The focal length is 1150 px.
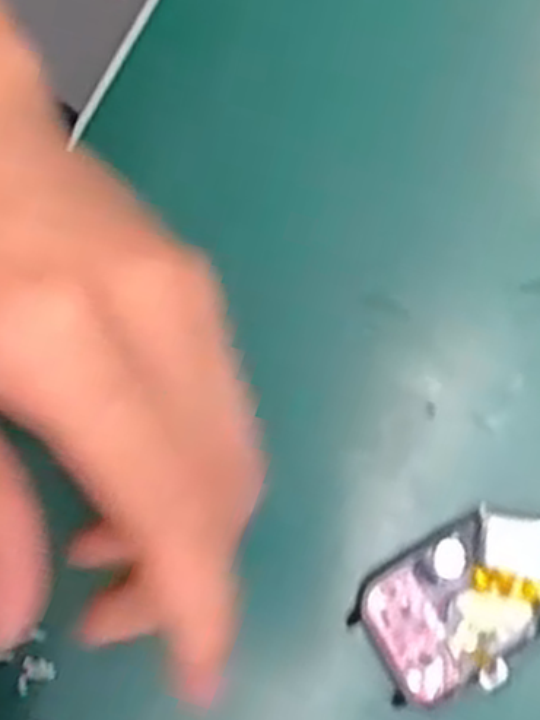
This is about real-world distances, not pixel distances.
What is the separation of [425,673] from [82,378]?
136 mm

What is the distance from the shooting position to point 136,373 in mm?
221

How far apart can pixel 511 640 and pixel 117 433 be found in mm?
141

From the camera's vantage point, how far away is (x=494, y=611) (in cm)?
30.9

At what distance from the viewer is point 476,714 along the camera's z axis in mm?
313

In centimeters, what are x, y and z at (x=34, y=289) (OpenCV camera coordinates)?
(-4.4, -1.3, 21.8)

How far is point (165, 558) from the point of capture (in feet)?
0.73

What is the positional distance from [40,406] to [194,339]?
0.109ft

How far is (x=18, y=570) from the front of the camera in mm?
229

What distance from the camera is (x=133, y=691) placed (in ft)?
1.03

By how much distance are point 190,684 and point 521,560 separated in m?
0.10

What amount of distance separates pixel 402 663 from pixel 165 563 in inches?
4.06

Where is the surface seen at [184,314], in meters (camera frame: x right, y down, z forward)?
(-0.017, -0.009, 0.235)

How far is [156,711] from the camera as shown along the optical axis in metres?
0.31

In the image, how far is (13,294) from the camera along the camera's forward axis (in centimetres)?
21.8

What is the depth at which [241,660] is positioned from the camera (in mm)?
315

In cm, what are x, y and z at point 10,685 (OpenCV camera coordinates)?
(-6.7, 8.3, 31.4)
